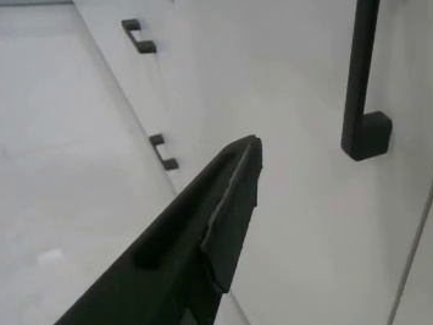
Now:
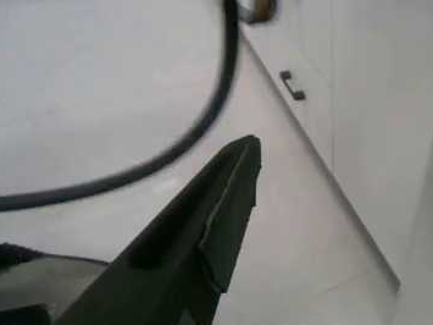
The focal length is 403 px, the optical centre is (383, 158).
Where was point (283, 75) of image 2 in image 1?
[154, 139]
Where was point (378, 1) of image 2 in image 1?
[222, 67]
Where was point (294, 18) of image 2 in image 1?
[155, 75]
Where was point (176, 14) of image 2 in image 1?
[45, 66]
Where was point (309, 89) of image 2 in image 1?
[181, 156]
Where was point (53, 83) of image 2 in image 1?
out of view
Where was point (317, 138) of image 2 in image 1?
hidden
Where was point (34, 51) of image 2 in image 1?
out of view
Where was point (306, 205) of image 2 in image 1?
hidden
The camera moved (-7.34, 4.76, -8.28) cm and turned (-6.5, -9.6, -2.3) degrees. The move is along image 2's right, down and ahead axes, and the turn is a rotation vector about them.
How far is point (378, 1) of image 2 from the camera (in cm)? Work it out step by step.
Match in image 1: (222, 67)
Lens distortion: small
With the camera's turn undone = (222, 67) rotated by (6.5, 9.6, 2.3) degrees = (297, 18)
Disparity in x = 297 − 378 = -81 px
Pixels from centre = 297 − 383 = -86 px
Depth = (focal length × move right − pixels from centre × move ahead) ÷ disparity = (403 × (-7.34) − (-86) × (-8.28)) ÷ (-81) = (-2958.02 − 712.08) ÷ (-81) = -3670.1 ÷ (-81) = 45.3 cm
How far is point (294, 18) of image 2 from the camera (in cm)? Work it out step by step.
Match in image 1: (155, 75)
Lens distortion: small
With the camera's turn undone = (155, 75) rotated by (6.5, 9.6, 2.3) degrees = (236, 27)
Disparity in x = 236 − 294 = -58 px
Pixels from centre = 236 − 383 = -147 px
Depth = (focal length × move right − pixels from centre × move ahead) ÷ disparity = (403 × (-7.34) − (-147) × (-8.28)) ÷ (-58) = (-2958.02 − 1217.16) ÷ (-58) = -4175.18 ÷ (-58) = 72.0 cm
